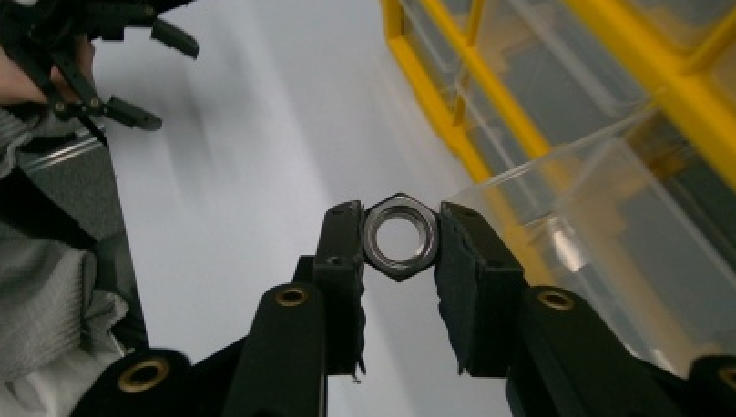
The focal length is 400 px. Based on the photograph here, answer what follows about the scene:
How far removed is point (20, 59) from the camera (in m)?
0.29

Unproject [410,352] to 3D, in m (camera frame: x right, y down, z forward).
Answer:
(0.033, 0.113, 0.312)

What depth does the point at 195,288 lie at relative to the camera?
35.0cm

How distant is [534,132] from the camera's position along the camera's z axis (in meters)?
0.24

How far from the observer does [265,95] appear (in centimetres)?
42.6

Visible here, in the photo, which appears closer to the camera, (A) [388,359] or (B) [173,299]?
(A) [388,359]

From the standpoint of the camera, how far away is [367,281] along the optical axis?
0.34 meters

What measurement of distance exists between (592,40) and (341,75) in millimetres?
295

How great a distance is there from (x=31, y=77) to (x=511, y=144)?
35.4 cm

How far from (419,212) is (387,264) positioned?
0.053 feet

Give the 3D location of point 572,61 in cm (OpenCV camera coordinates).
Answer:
(9.0, -6.5, 17.4)

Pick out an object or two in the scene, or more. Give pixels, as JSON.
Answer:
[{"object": "clear plastic drawer", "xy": [613, 250]}]

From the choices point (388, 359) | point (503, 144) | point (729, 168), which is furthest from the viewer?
point (388, 359)

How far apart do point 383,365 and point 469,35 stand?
24.8 cm

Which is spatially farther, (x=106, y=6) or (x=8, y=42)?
(x=106, y=6)

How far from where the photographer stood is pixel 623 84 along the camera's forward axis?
15.9 centimetres

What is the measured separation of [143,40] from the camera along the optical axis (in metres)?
0.48

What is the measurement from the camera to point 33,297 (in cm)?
41.0
